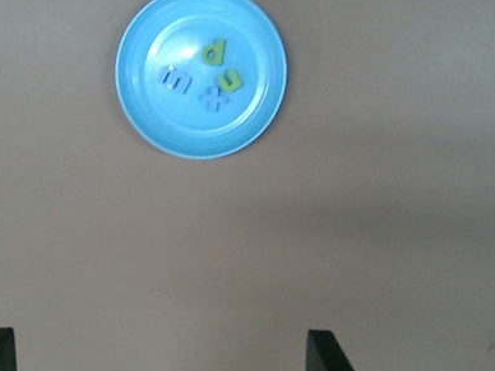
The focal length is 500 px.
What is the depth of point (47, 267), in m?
0.660
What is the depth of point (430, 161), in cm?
60.0
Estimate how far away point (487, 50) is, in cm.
57.0
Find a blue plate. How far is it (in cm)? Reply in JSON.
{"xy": [143, 115], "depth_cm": 59.7}
